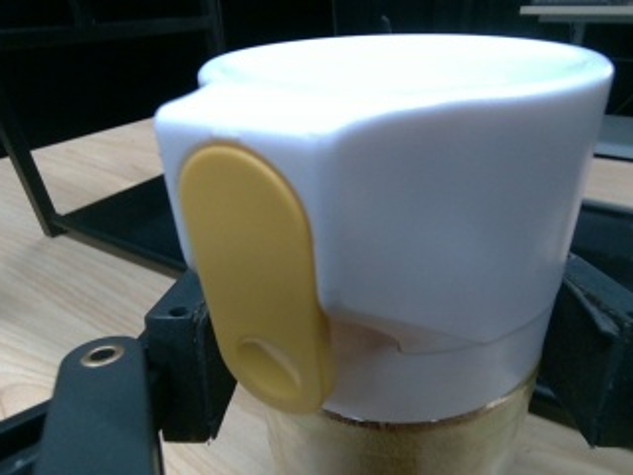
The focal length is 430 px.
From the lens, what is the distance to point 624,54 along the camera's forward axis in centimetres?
111.6

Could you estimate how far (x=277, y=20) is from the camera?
1.313 meters

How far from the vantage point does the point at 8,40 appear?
0.239 metres

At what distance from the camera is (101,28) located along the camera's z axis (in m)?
0.284

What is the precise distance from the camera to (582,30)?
1.164 m

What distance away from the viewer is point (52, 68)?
39.41 inches

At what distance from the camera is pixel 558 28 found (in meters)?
1.208
